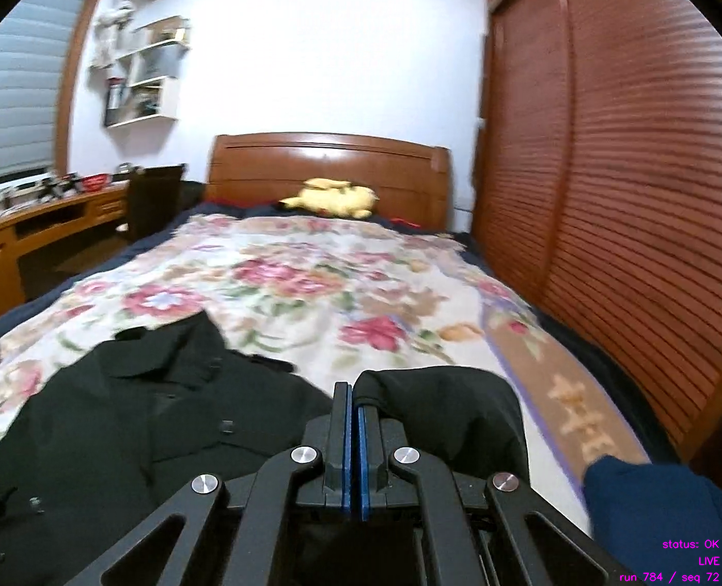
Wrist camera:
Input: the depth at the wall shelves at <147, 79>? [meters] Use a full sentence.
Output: In this image, the depth of the wall shelves at <147, 79> is roughly 1.39m.
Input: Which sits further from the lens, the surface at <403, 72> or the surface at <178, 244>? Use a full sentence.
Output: Checking the surface at <178, 244> against the surface at <403, 72>, the farther from the camera turns out to be the surface at <403, 72>.
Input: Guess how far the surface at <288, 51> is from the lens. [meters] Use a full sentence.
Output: Measured from the camera, the surface at <288, 51> is 1.58m away.
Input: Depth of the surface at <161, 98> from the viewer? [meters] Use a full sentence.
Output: The surface at <161, 98> sits 1.45m from the camera.
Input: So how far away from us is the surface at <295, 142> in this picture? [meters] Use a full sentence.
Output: Seen from the camera, the surface at <295, 142> lies at a depth of 1.75m.
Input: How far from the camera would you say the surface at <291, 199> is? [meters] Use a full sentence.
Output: The distance from the camera to the surface at <291, 199> is 1.58m.
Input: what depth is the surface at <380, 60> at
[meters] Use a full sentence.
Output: Measured from the camera, the surface at <380, 60> is 1.63m away.
